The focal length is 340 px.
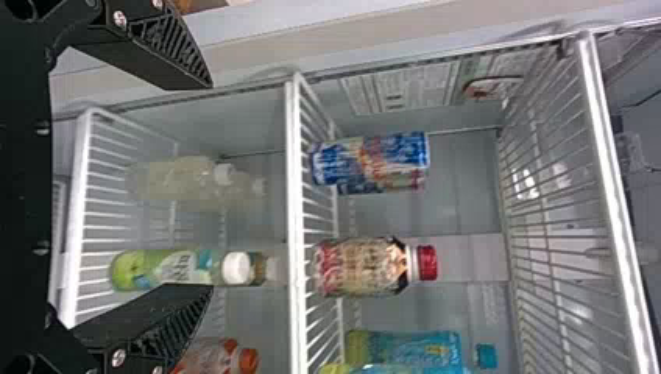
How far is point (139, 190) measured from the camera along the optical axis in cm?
47.7

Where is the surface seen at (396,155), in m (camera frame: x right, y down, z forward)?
(0.065, -0.033, 0.362)

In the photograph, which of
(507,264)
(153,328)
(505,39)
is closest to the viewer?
(153,328)

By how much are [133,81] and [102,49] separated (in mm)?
322

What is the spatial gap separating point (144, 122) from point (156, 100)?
0.281 feet

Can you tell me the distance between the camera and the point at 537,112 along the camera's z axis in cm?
42.9

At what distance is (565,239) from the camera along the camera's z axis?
1.221 ft

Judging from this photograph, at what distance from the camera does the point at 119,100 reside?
0.434 m

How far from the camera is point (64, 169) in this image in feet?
2.429

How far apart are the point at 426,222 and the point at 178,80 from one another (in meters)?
0.566

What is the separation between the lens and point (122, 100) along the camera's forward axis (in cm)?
43.4

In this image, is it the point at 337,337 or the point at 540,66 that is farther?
the point at 337,337

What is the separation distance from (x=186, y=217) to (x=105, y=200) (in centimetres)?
16.8

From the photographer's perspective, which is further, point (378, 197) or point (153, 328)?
point (378, 197)

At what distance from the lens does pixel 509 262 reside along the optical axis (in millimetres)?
587

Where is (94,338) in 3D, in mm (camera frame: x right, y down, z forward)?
(-76, 49, 106)

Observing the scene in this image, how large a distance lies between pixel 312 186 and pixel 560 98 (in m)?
0.297

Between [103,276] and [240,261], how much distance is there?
0.589ft

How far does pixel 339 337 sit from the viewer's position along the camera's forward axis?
1.528 feet

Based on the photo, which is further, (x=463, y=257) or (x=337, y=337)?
(x=463, y=257)

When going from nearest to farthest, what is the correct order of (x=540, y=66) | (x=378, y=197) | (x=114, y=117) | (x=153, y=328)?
(x=153, y=328)
(x=540, y=66)
(x=114, y=117)
(x=378, y=197)

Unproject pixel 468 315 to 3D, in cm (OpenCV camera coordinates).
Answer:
(23.8, 23.4, 60.4)

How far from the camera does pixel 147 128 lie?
1.712 ft
